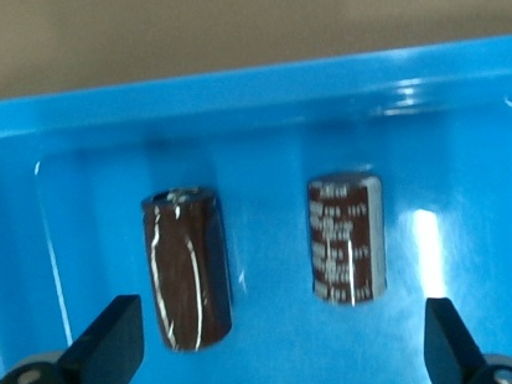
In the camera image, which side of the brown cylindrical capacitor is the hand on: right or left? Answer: left
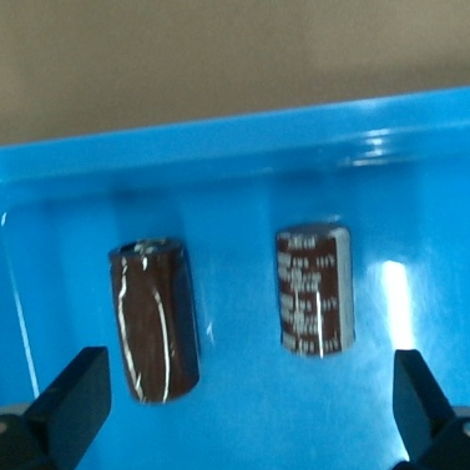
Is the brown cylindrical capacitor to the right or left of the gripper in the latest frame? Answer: right
